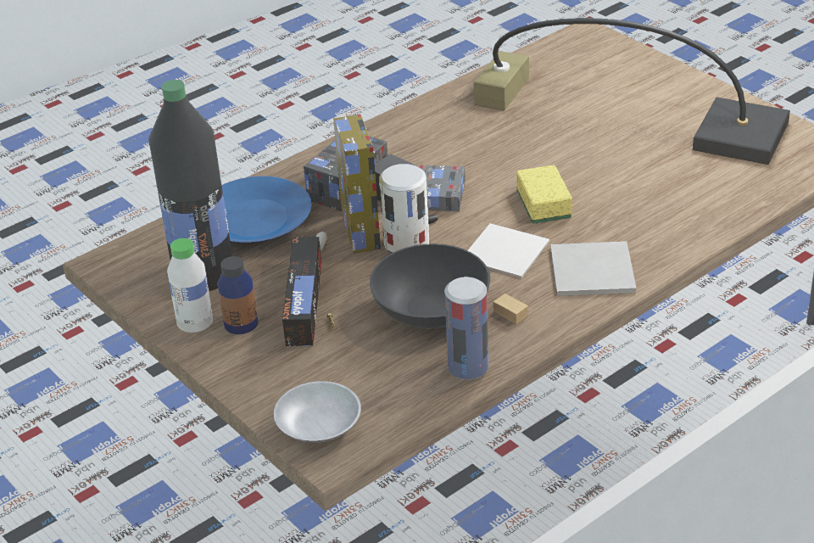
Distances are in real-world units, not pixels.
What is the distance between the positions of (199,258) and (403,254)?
283 mm

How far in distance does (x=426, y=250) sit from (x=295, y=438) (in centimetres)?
38.8

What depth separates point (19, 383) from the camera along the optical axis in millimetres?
3307

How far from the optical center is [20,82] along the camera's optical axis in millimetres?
4285

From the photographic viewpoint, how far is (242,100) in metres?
4.23

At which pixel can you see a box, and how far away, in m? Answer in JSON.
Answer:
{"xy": [444, 187], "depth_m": 2.260}

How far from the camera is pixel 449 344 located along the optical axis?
1925 mm

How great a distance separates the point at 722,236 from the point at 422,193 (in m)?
0.44

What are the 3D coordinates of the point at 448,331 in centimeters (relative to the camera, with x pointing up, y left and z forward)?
(-7.6, -5.3, 191.3)

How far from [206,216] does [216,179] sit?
54 millimetres

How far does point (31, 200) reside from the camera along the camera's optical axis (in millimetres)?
3879

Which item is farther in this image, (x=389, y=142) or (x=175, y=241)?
(x=389, y=142)

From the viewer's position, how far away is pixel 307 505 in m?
2.97

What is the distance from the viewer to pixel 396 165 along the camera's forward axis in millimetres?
2139

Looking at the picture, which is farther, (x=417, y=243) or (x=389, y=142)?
(x=389, y=142)

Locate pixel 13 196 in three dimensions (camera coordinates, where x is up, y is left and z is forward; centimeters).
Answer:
(19.5, 102.2, 389.9)

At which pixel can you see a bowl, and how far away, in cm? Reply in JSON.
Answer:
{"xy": [422, 282], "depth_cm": 210.6}

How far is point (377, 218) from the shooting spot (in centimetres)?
215.4

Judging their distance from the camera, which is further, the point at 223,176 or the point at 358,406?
the point at 223,176
